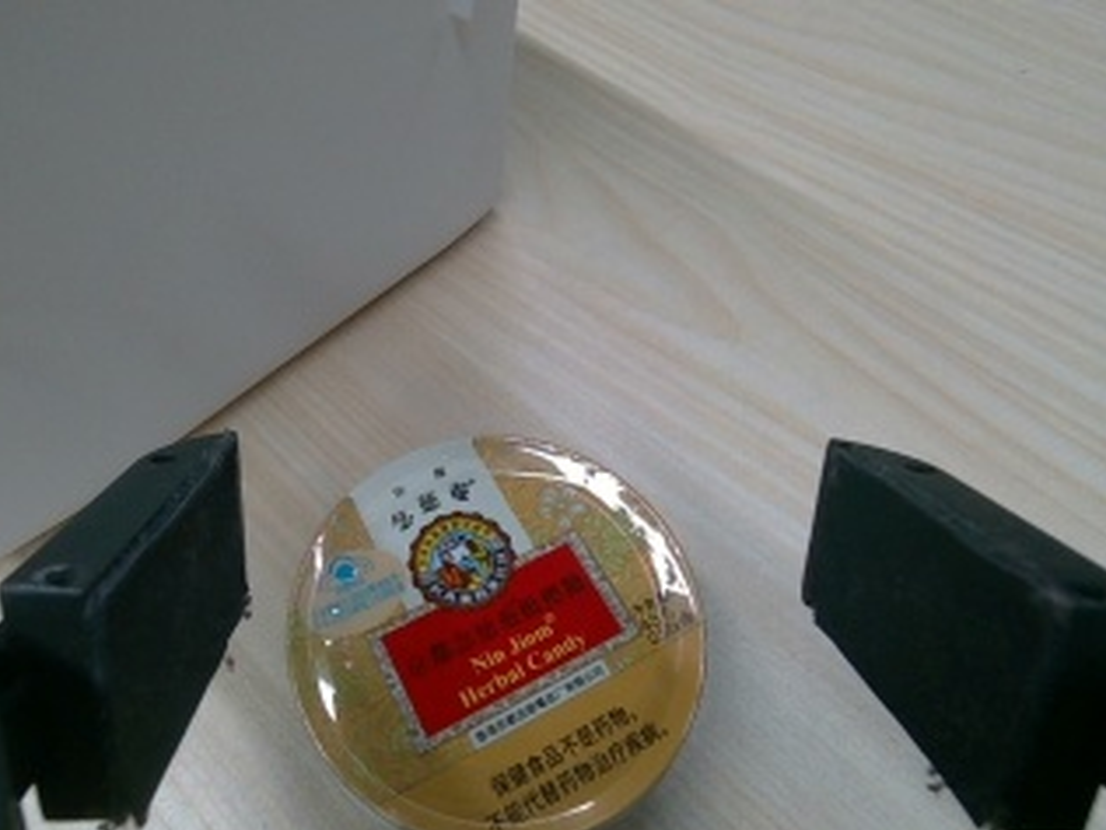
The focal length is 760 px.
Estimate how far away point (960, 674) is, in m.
0.073
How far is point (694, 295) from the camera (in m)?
0.193
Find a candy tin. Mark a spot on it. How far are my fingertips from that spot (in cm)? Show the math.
Where the fingertips would meet: at (510, 464), depth ≈ 11.2 cm
Candy tin: at (495, 635), depth ≈ 12.5 cm
Forward = object depth − fingertip depth = 12.5 − 11.2 = 1.3 cm
Right of the fingertips ≈ -0.1 cm
Down from the fingertips ≈ 2.9 cm
Total distance = √(forward² + right² + down²) = √(1.3² + (-0.1)² + 2.9²) = 3.2 cm
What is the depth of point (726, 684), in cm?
14.4
